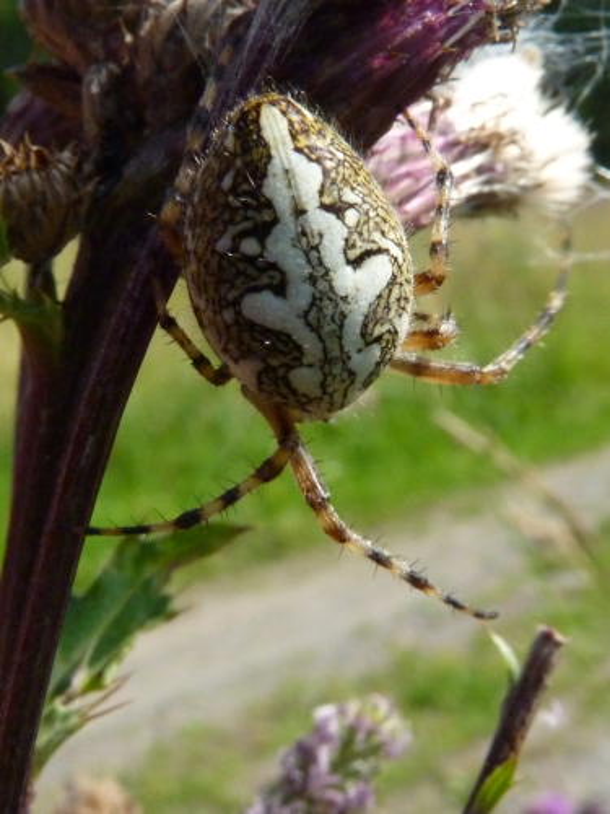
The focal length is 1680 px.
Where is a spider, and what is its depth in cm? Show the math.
Position in the image: (308, 293)
Opposite edges: (259, 98), (405, 582)
Span in pixels = √((405 − 259)² + (582 − 98)²) = 506 px
Physical span ≈ 1.8 cm
Distance from the camera = focal length × physical span ÷ span in pixels = 1680 × 1.8 ÷ 506 = 6.0 cm
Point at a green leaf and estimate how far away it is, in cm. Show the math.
Position in the image: (116, 622)
Opposite edges: (34, 759), (217, 525)
Span in pixels = √((217 − 34)² + (759 − 525)²) = 297 px
Physical span ≈ 1.1 cm
Distance from the camera = focal length × physical span ÷ span in pixels = 1680 × 1.1 ÷ 297 = 6.2 cm
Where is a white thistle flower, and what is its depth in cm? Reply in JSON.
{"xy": [490, 144], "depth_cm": 6.9}
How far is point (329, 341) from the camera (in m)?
0.063
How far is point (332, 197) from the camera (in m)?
0.059
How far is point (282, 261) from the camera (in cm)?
5.9
